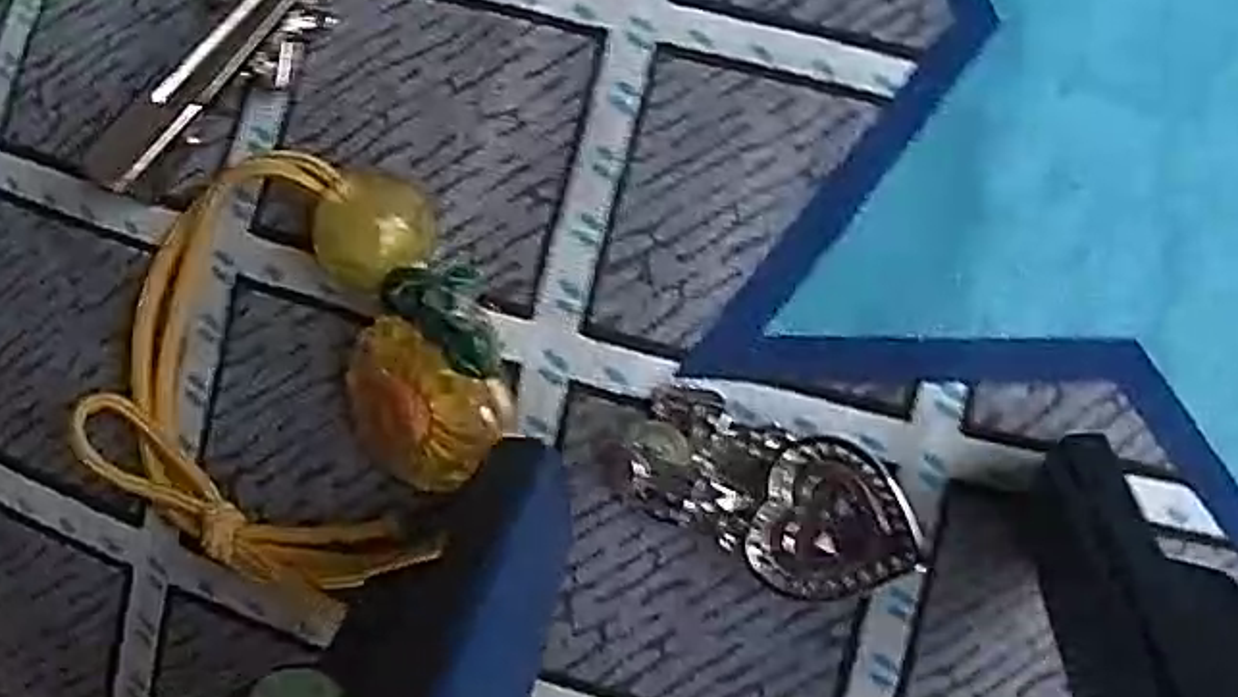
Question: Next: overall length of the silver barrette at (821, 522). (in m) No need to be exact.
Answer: Best guess, 0.03 meters.

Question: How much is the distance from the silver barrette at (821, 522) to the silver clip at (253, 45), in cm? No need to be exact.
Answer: About 9 centimeters.

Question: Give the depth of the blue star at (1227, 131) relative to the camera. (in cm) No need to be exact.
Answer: The camera is 13 centimeters from the blue star at (1227, 131).

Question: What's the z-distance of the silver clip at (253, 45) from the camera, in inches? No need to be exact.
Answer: 5 inches from the camera.

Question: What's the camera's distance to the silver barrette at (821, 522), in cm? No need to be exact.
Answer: Around 12 centimeters.

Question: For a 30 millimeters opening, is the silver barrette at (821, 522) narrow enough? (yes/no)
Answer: yes

